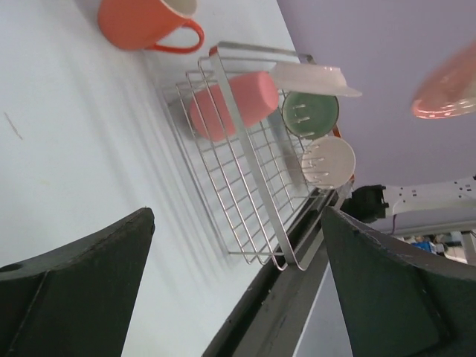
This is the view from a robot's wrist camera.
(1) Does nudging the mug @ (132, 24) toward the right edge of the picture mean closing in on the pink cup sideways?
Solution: yes
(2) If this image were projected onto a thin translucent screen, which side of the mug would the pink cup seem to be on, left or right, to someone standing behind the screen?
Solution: left
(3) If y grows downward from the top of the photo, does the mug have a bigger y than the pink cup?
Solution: no
